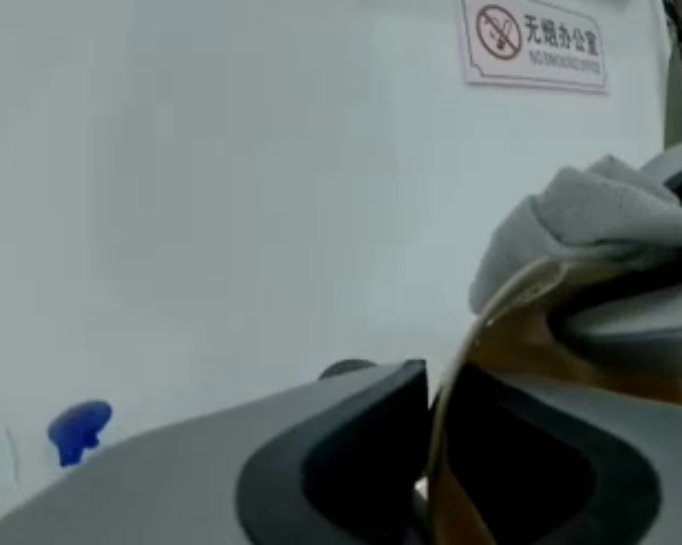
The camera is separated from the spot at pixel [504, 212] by 12.1 inches.
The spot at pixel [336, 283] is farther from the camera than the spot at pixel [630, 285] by 8.2 inches.
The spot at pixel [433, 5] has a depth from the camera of 9.8 inches.
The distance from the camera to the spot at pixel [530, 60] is 11.1 inches.
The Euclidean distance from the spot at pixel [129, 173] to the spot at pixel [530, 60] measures 15.9 inches.
